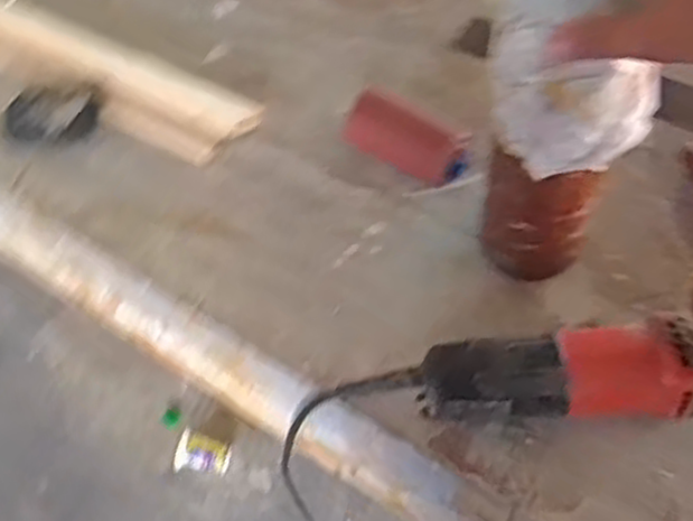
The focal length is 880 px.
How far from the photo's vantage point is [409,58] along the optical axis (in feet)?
2.957

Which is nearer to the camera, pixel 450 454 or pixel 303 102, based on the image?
pixel 450 454

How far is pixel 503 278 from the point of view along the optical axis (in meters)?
0.760

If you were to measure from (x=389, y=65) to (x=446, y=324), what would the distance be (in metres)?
0.296

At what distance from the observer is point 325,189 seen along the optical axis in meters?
0.826

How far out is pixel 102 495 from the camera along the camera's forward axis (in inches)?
58.08

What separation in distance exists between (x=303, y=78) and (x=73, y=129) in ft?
0.811

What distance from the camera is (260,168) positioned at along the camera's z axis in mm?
833

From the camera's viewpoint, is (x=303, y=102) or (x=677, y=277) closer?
(x=677, y=277)

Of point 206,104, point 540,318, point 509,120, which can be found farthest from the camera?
point 206,104

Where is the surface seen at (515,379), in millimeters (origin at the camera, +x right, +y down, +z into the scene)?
(120, 85, 660)

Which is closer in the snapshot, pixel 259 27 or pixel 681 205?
pixel 681 205

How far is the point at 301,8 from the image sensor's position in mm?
936

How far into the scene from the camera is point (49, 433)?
1.530m

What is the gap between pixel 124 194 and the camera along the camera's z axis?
2.668ft

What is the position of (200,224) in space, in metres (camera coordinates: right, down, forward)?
(-0.135, -0.034, 0.800)

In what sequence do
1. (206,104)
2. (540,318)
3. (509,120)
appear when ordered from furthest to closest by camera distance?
(206,104)
(540,318)
(509,120)

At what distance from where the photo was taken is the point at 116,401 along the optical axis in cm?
154.6

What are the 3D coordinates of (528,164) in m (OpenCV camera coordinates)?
(0.125, -0.068, 0.634)

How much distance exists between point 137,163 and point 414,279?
0.967ft

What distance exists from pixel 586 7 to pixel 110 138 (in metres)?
0.518

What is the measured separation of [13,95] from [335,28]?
34.9 cm

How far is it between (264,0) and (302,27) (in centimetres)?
5.5
